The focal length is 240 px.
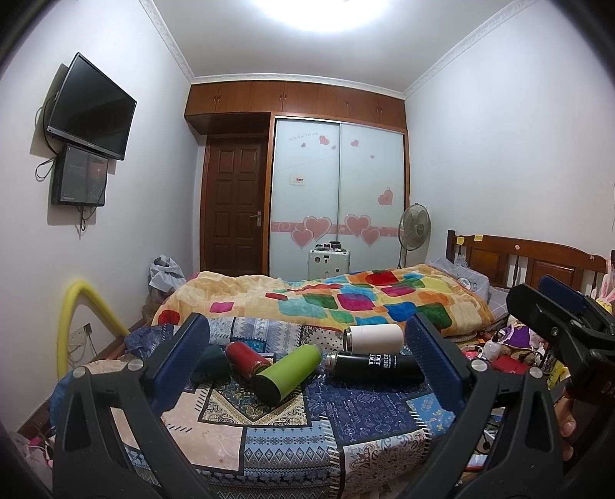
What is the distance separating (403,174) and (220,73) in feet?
7.961

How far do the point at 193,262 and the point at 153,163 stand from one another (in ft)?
5.139

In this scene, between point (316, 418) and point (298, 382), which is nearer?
point (316, 418)

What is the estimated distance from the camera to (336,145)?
92.98 inches

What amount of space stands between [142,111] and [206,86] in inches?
44.61

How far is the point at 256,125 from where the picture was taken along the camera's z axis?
257.5 centimetres

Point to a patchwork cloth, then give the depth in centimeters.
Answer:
[269,434], 27.5 centimeters

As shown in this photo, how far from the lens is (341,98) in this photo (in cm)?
227.0

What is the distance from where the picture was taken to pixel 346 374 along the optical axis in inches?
16.36

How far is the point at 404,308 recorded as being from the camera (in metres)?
0.975

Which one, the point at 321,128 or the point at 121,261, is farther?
the point at 321,128

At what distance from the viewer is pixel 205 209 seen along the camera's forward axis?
2.871 metres

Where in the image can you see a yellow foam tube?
[65, 315]

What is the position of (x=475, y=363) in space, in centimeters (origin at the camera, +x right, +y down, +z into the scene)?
(6.2, 4.3, 6.3)

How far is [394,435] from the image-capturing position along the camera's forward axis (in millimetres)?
260

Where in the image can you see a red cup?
[246, 359]

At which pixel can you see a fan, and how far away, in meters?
[413,227], 1.960 meters

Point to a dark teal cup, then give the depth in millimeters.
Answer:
(211, 363), 394 millimeters

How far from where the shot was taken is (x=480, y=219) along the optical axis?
54.23 inches

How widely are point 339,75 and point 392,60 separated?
65.4 cm

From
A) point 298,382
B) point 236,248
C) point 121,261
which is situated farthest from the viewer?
point 236,248

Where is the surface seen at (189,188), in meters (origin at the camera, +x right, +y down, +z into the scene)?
(-1.488, -0.735, 2.633)

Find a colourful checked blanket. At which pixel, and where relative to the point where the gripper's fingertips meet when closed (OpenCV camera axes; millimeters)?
(327, 299), offset (84, 195, 881)
